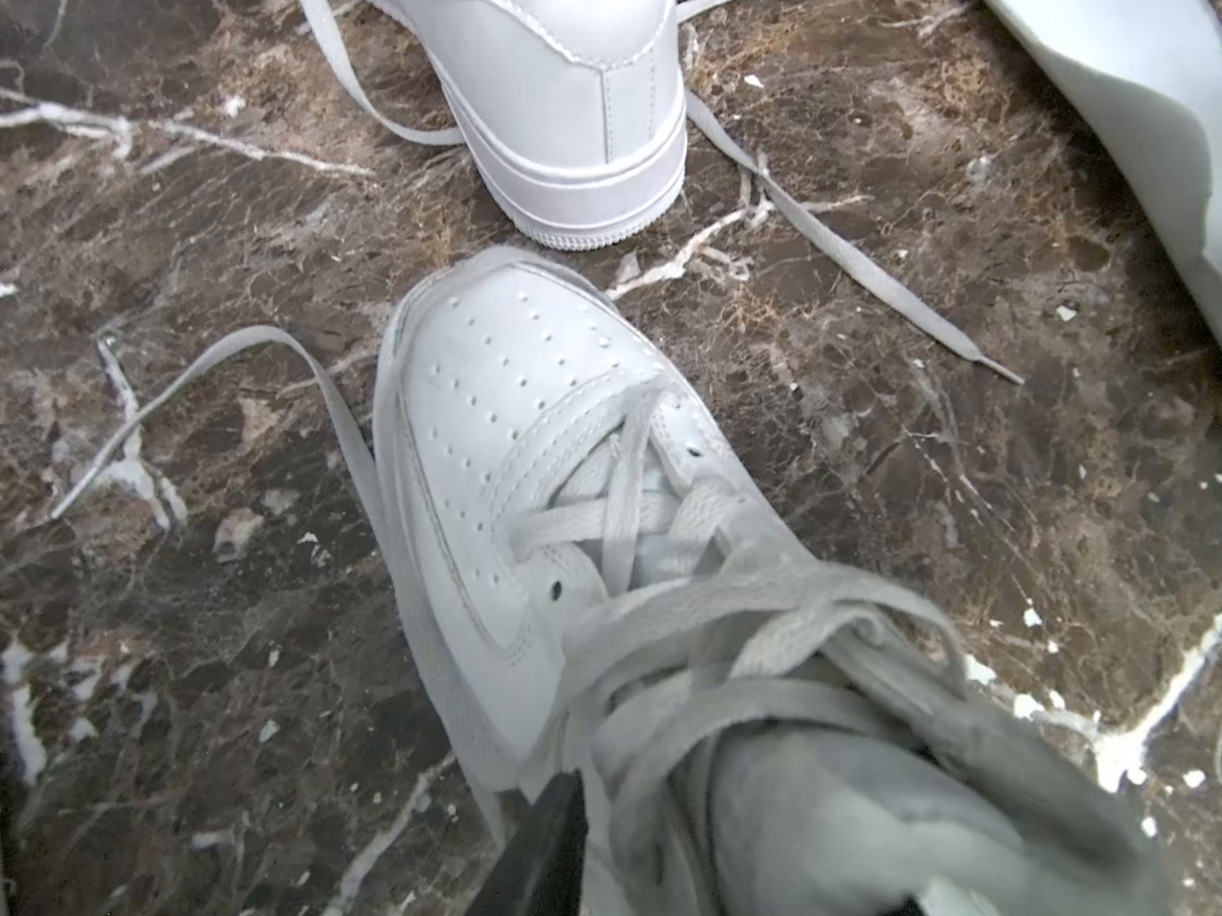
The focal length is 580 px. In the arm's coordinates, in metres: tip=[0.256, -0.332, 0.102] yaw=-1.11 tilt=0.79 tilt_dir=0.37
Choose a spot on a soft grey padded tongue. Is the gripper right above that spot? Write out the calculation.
Soft grey padded tongue: pixel (835, 824)
Spot straight below the gripper: (657, 738)
Gap right in the image ≈ 0.014 m
Gap up in the image ≈ 0.003 m
Image right, in the arm's axes = (cos(yaw), sin(yaw)) = (cos(-1.11), sin(-1.11)) = (0.445, -0.896)
Image up, in the arm's axes = (-sin(yaw), cos(yaw)) = (0.896, 0.445)
Move = gap right * image right + gap up * image up = 0.014 * (0.445, -0.896) + 0.003 * (0.896, 0.445) = (0.009, -0.011) m
Target = tip + move = (0.256, -0.332) + (0.009, -0.011) = (0.265, -0.343) m
Distance to move = sqrt(0.009^2 + (-0.011)^2) = 0.014 m
Lined up (within 0.02 m)? 0.014 < 0.02, so yes
